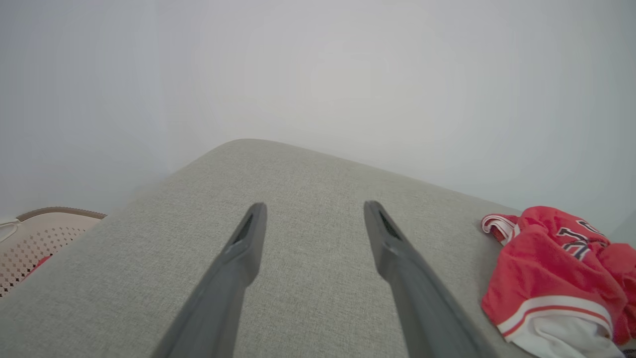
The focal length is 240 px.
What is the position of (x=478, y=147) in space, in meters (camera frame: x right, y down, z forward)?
(0.409, -0.059, 0.606)

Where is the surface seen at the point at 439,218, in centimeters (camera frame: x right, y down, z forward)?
(17.4, 6.7, 34.2)

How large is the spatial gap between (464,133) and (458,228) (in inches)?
14.13

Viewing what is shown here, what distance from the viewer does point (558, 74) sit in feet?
1.68

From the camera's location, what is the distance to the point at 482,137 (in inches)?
23.35

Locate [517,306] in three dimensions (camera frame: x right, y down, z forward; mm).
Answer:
(186, 125, 216)

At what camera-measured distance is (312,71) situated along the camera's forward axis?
0.56 meters

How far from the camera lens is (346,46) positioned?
531 mm

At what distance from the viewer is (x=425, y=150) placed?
0.62 meters

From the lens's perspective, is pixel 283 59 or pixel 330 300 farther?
pixel 283 59

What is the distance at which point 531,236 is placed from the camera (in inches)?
9.55

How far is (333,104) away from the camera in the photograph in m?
0.59

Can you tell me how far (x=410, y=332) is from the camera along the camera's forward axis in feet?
0.20

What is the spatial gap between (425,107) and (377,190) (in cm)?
30.4

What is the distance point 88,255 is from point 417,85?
621mm

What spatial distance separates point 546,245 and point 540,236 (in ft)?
0.03

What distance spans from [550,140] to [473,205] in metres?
0.40

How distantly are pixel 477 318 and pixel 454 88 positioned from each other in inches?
19.21

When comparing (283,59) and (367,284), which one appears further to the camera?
(283,59)

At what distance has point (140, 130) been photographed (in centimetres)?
68.8

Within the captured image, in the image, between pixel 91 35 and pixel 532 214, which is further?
pixel 91 35
